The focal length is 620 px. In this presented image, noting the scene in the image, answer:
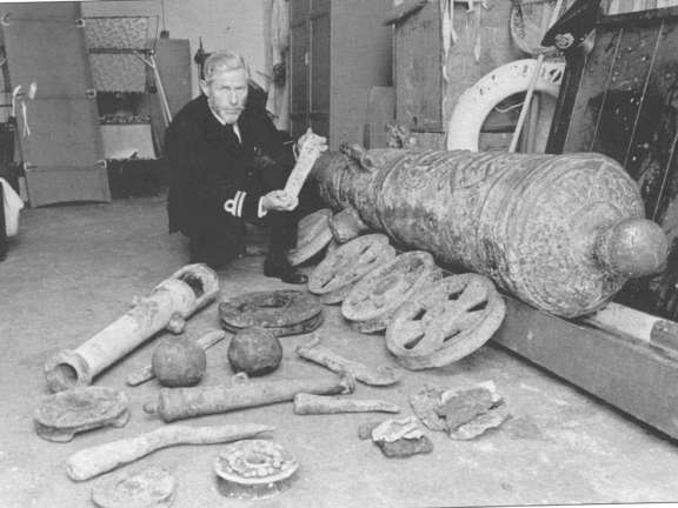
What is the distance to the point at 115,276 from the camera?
3624mm

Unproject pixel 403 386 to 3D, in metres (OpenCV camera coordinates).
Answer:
(0.23, 0.47, 2.24)

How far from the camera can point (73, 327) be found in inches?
110

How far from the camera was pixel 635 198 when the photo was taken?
2.25m

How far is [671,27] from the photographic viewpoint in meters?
2.83

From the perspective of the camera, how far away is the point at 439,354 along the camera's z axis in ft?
7.35

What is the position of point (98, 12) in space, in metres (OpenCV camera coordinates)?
(-2.89, -2.91, 7.44)

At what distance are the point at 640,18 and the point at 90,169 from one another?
5.10 m

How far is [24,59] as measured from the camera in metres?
5.91

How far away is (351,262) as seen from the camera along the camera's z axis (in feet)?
11.0

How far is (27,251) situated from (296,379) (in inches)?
114

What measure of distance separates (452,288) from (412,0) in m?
2.65

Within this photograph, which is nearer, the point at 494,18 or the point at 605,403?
the point at 605,403

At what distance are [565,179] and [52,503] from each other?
186 cm

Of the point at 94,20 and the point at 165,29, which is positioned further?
the point at 165,29

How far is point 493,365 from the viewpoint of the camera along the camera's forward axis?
2.44 m

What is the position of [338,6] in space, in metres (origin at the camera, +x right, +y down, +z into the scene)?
(-0.01, -2.16, 5.45)

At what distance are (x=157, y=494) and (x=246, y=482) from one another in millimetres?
221

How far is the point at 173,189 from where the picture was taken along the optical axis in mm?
3614

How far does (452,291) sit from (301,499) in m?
1.25

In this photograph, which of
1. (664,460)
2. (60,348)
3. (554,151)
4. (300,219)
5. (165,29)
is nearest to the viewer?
(664,460)

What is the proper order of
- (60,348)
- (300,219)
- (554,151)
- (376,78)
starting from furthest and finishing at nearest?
(376,78)
(300,219)
(554,151)
(60,348)

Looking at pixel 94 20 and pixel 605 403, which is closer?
pixel 605 403
